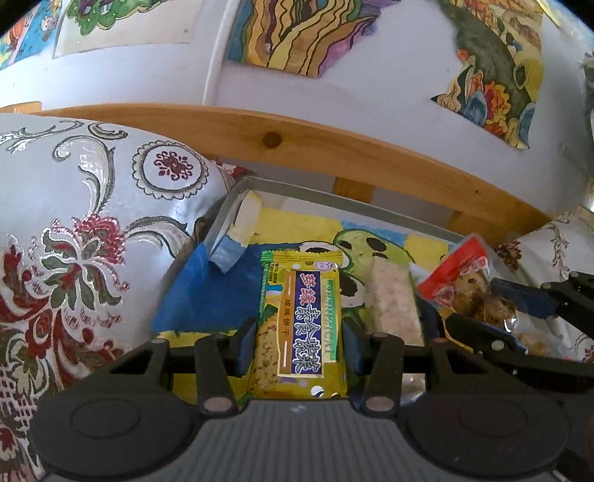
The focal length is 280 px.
depth check: pixel (281, 220) beyond pixel (434, 405)?
(A) No
(B) Yes
(B)
depth check: pixel (163, 317) beyond pixel (422, 81)?
(A) Yes
(B) No
(B)
depth check: pixel (450, 235) beyond pixel (167, 294)?
(A) No
(B) Yes
(B)
